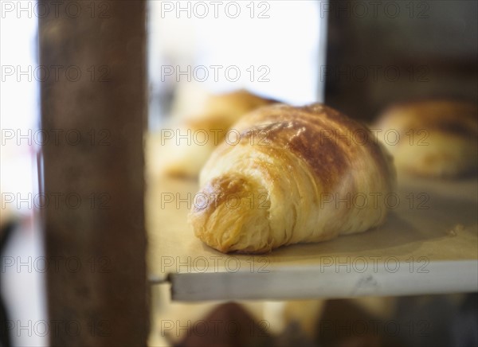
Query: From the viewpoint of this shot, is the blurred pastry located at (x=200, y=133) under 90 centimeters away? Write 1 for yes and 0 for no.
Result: 1
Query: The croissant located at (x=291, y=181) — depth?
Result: 41.8 centimeters
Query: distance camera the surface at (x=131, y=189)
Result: 33.1 centimeters
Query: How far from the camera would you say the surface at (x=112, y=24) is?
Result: 32.1 centimeters
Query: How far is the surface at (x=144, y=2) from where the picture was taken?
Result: 32.3 centimeters
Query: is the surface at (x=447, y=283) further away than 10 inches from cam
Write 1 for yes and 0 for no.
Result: 1
